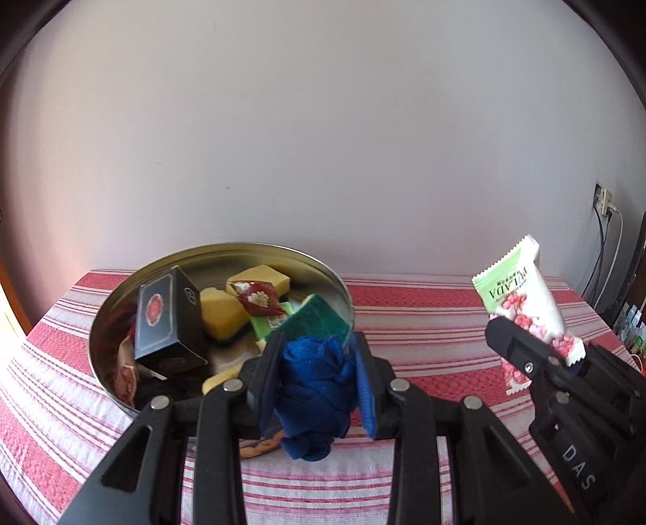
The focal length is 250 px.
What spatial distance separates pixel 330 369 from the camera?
9.9 centimetres

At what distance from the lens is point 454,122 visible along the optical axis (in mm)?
314

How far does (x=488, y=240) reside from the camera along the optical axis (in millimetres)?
418

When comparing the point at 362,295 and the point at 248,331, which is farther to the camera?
the point at 362,295

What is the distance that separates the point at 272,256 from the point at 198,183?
19.1cm

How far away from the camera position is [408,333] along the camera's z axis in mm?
270

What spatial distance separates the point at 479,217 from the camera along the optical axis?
0.395m

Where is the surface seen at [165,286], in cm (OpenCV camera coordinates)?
(-14.4, 1.3, 20.4)

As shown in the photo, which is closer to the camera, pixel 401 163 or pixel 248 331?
pixel 248 331

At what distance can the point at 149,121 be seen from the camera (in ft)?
0.971

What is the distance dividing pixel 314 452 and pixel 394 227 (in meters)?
0.383

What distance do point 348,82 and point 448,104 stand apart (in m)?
0.169

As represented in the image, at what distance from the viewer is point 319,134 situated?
33.5cm

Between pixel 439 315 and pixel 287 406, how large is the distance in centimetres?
27.4

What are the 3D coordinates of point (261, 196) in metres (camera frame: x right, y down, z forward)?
(-0.091, -0.124, 0.382)

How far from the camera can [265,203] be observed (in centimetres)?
38.9

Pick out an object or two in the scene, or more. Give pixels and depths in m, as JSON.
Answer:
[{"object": "round tin", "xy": [121, 291], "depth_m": 0.227}, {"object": "blue cloth", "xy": [313, 384], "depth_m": 0.094}]

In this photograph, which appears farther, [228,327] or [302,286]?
[302,286]
